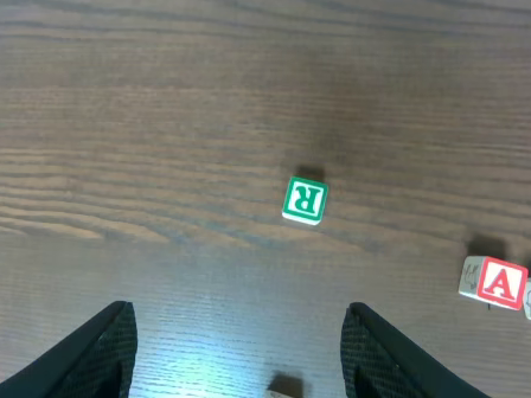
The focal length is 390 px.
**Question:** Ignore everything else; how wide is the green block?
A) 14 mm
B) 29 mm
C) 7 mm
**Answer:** B) 29 mm

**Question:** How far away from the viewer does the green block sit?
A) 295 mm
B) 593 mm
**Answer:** A) 295 mm

